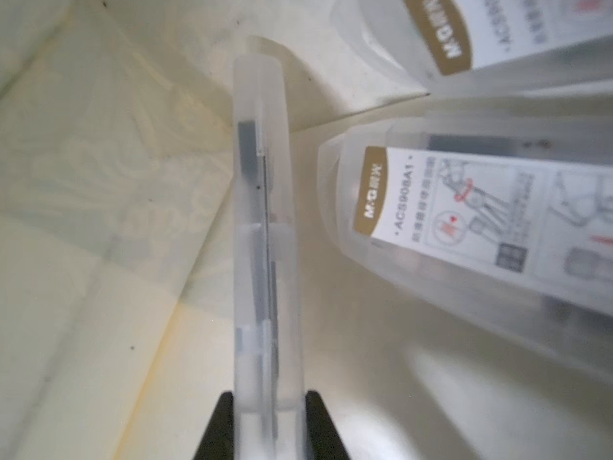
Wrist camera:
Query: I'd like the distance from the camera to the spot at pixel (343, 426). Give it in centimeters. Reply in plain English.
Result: The estimated depth of the spot at pixel (343, 426) from the camera is 14.3 cm.
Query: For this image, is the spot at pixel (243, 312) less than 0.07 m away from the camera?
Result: no
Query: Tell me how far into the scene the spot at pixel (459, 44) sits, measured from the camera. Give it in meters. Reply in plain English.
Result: The range from the camera to the spot at pixel (459, 44) is 0.092 m.
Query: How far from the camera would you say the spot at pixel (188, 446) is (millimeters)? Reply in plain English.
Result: The distance from the camera to the spot at pixel (188, 446) is 171 mm.
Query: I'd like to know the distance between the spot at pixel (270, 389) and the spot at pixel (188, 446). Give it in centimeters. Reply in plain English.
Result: The vector from the spot at pixel (270, 389) to the spot at pixel (188, 446) has a length of 12.3 cm.
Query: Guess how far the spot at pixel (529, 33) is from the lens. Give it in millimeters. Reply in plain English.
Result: The range from the camera to the spot at pixel (529, 33) is 82 mm.
